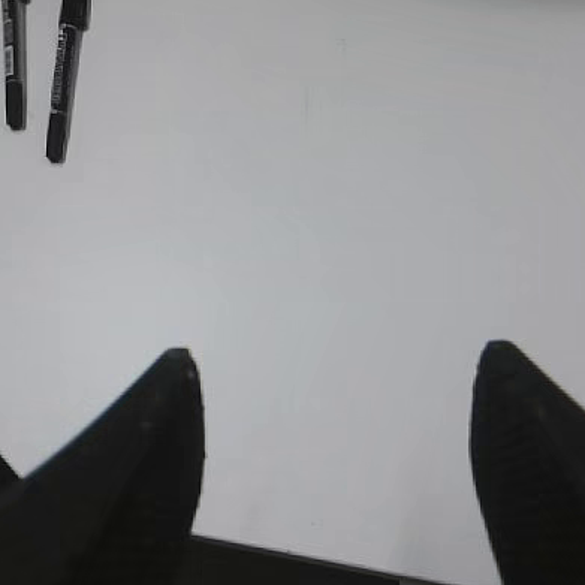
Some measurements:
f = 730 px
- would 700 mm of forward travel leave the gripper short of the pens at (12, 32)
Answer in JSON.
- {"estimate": false}
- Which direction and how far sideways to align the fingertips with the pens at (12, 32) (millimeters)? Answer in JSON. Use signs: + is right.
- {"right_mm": -180}
